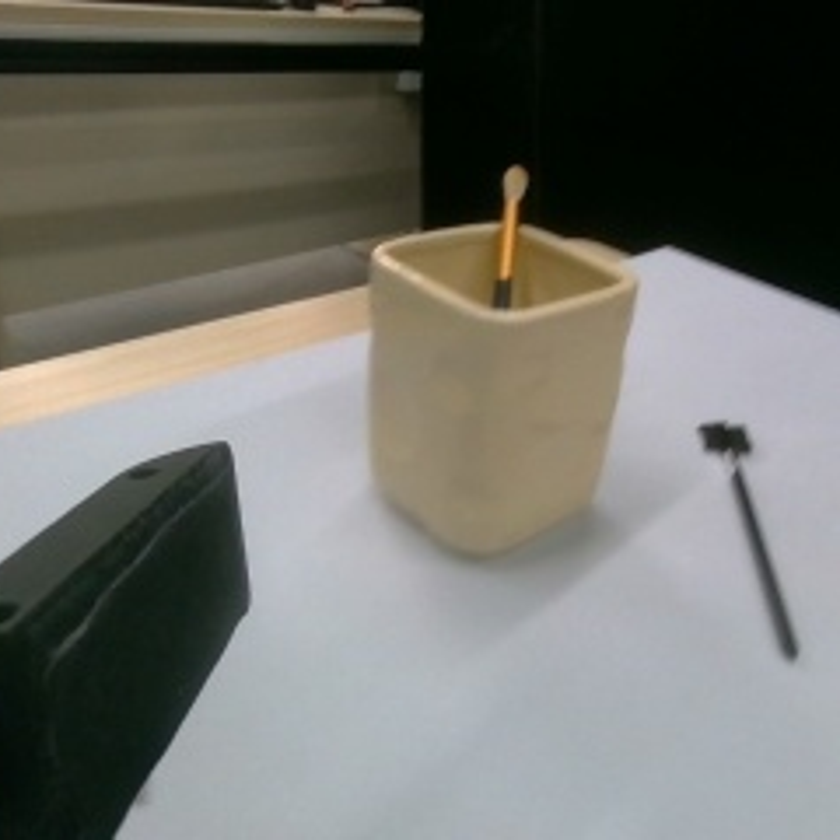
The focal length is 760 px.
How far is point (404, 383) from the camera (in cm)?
28.2
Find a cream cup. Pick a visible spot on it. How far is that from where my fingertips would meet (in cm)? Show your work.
Where the fingertips would meet: pixel (591, 464), depth: about 11.2 cm
Cream cup: pixel (502, 407), depth: about 26.2 cm
Forward = object depth - fingertip depth = 26.2 - 11.2 = 15.0 cm
Right of the fingertips: about -1.7 cm
Down from the fingertips: about -1.1 cm
Distance = sqrt(forward^2 + right^2 + down^2) = sqrt(15.0^2 + (-1.7)^2 + (-1.1)^2) = 15.1 cm
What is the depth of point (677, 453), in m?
0.393
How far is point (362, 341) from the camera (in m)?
0.460
